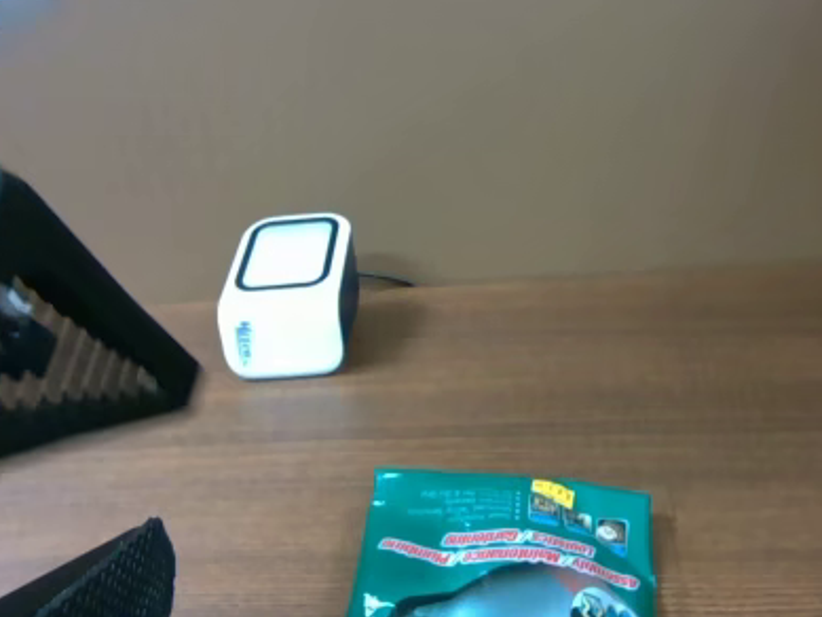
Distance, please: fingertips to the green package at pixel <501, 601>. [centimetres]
Something like 20.3 cm.
